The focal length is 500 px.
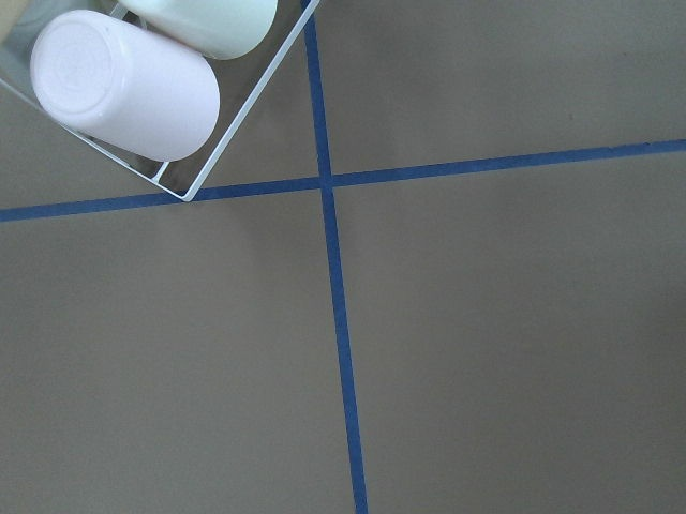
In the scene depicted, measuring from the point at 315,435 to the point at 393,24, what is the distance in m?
0.339

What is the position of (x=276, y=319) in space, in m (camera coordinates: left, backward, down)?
(0.054, -0.396, 0.047)

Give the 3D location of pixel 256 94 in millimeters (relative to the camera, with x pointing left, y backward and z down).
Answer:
(70, -405, -134)

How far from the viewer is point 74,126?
0.249m

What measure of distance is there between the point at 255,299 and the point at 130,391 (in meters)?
0.121

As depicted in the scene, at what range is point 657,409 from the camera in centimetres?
39.5

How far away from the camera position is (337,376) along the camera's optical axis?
1.292 feet

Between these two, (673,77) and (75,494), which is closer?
(75,494)

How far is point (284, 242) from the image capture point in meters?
0.400

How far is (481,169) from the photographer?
15.94 inches

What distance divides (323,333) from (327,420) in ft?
0.222

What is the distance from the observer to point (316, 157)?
404 millimetres

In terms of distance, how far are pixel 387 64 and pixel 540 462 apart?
342 millimetres

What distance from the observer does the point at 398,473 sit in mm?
390

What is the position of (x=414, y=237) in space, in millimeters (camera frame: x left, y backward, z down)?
(-57, -401, -18)

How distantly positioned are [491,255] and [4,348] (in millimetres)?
393

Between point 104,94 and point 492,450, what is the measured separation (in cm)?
36.0

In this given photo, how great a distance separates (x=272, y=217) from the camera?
1.315ft

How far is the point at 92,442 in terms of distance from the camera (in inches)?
15.28
